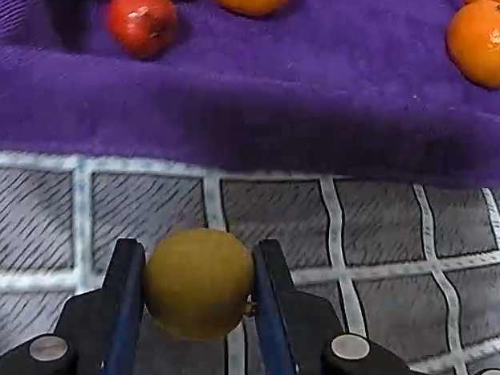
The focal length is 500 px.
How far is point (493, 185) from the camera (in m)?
0.189
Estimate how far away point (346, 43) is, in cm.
21.1
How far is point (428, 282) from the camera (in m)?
0.159
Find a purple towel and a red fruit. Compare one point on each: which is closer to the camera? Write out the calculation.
Purple towel: at (6, 59), depth ≈ 12.5 cm
Red fruit: at (140, 22), depth ≈ 16.4 cm
Comparison: 12.5 < 16.4
Closer: purple towel
